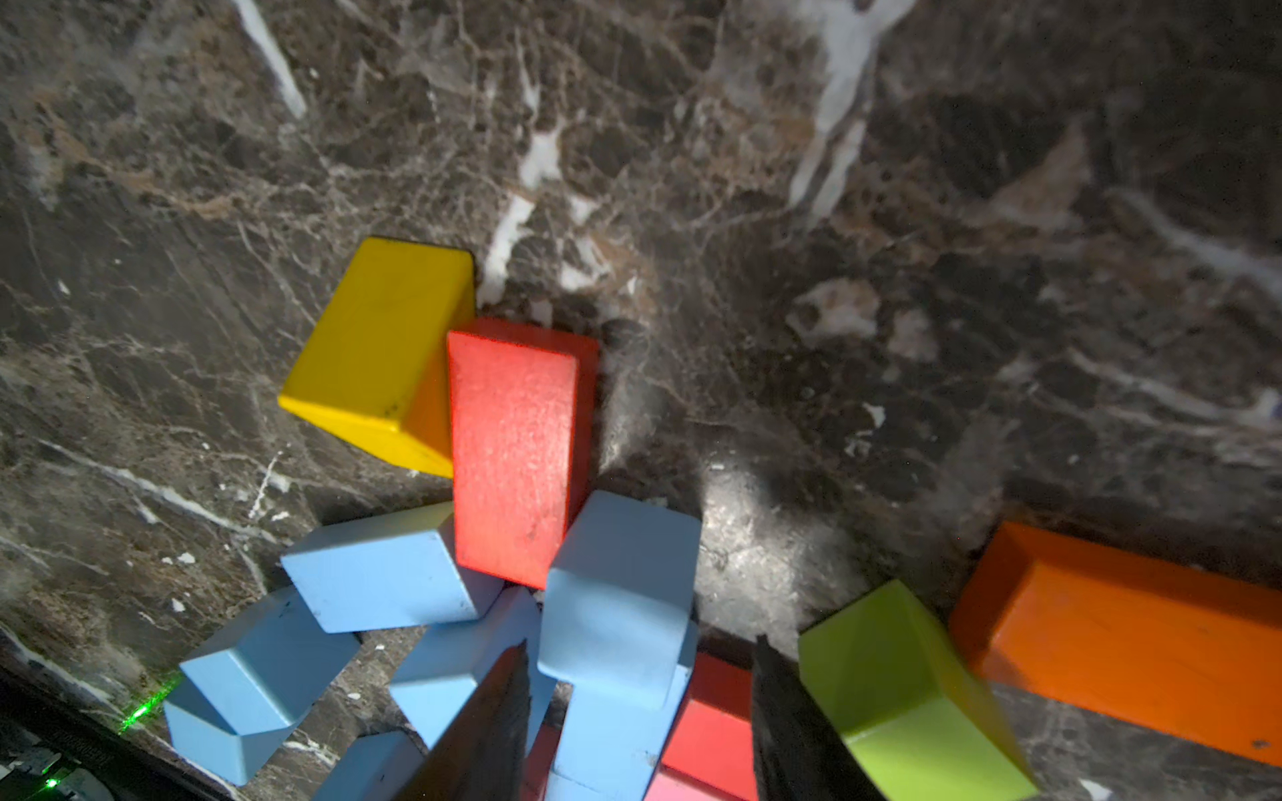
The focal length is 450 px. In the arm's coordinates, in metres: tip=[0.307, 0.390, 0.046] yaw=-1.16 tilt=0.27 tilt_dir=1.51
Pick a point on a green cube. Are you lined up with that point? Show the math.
Green cube: pixel (919, 719)
Going straight down, the gripper lands at: (637, 668)
Gap right in the picture ≈ 0.054 m
Gap up in the picture ≈ 0.002 m
Picture right, in the arm's axes = (cos(yaw), sin(yaw)) = (cos(-1.16), sin(-1.16)) = (0.399, -0.917)
Picture up, in the arm's axes = (-sin(yaw), cos(yaw)) = (0.917, 0.399)
Move = gap right × picture right + gap up × picture up = 0.054 × (0.399, -0.917) + 0.002 × (0.917, 0.399) = (0.023, -0.049) m
New position = tip + move = (0.307, 0.390) + (0.023, -0.049) = (0.330, 0.341) m
Distance to move = √(0.023² + (-0.049)²) = 0.054 m
Lined up (within 0.02 m)? 0.054 ≥ 0.02, so no
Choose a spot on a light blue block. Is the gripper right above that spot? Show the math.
Light blue block: pixel (621, 579)
Going straight down, the gripper lands at: (637, 668)
Gap right in the picture ≈ -0.004 m
Gap up in the picture ≈ 0.019 m
Picture right, in the arm's axes = (cos(yaw), sin(yaw)) = (cos(-1.16), sin(-1.16)) = (0.399, -0.917)
Picture up, in the arm's axes = (-sin(yaw), cos(yaw)) = (0.917, 0.399)
Move = gap right × picture right + gap up × picture up = -0.004 × (0.399, -0.917) + 0.019 × (0.917, 0.399) = (0.016, 0.011) m
New position = tip + move = (0.307, 0.390) + (0.016, 0.011) = (0.323, 0.401) m
Distance to move = √(0.016² + 0.011²) = 0.019 m
Lined up (within 0.02 m)? 0.019 < 0.02, so yes
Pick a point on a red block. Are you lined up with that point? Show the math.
Red block: pixel (523, 371)
Going straight down, the gripper lands at: (637, 668)
Gap right in the picture ≈ -0.027 m
Gap up in the picture ≈ 0.055 m
Picture right, in the arm's axes = (cos(yaw), sin(yaw)) = (cos(-1.16), sin(-1.16)) = (0.399, -0.917)
Picture up, in the arm's axes = (-sin(yaw), cos(yaw)) = (0.917, 0.399)
Move = gap right × picture right + gap up × picture up = -0.027 × (0.399, -0.917) + 0.055 × (0.917, 0.399) = (0.040, 0.047) m
New position = tip + move = (0.307, 0.390) + (0.040, 0.047) = (0.347, 0.437) m
Distance to move = √(0.040² + 0.047²) = 0.062 m
Lined up (within 0.02 m)? 0.062 ≥ 0.02, so no
